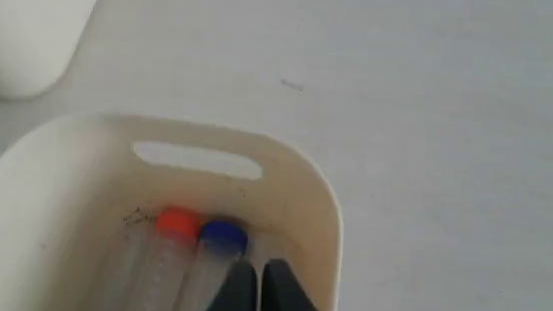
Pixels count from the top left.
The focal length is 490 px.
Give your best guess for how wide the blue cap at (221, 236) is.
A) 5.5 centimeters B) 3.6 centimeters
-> B) 3.6 centimeters
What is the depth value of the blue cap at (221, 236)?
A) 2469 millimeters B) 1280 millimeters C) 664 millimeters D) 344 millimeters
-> D) 344 millimeters
